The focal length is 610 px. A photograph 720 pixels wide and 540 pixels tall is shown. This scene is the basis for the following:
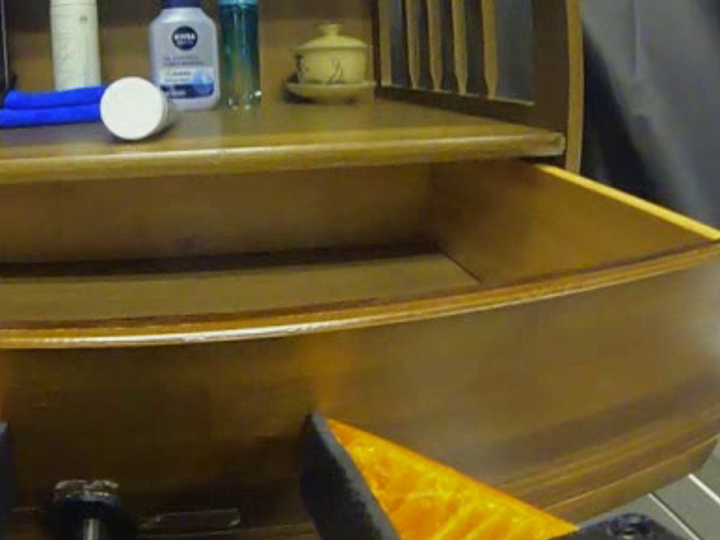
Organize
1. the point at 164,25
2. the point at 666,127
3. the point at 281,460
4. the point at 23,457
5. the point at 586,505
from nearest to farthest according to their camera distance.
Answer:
the point at 23,457
the point at 281,460
the point at 586,505
the point at 164,25
the point at 666,127

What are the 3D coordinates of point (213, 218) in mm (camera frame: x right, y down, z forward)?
(-109, -43, 444)

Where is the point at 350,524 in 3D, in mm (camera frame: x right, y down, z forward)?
(2, 59, 116)

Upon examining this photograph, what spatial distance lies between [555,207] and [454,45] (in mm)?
211

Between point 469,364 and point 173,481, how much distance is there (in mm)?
84

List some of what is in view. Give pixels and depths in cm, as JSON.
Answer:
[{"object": "wooden drawer", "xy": [151, 390], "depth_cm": 13.4}, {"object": "countertop", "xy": [261, 148], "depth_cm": 30.3}, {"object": "small lidded pot", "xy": [330, 58], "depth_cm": 52.7}, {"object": "blue cloth", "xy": [51, 99], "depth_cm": 41.3}, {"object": "blue-capped bottle", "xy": [181, 47], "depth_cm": 47.4}, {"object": "white pump bottle", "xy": [71, 15], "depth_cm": 43.8}]

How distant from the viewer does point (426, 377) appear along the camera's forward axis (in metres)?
0.158

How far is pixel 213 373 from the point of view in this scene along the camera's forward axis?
0.137m

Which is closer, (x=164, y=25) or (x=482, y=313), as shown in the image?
(x=482, y=313)

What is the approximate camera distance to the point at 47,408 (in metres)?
0.128

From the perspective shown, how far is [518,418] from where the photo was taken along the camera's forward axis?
0.578ft

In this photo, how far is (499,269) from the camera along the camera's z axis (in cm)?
40.1

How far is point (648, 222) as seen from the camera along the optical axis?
0.853ft

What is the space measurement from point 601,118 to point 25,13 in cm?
95.5

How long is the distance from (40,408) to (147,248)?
32.8 cm

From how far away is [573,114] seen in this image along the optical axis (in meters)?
0.340

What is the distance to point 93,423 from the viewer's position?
0.437 ft

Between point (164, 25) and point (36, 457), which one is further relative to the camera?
point (164, 25)
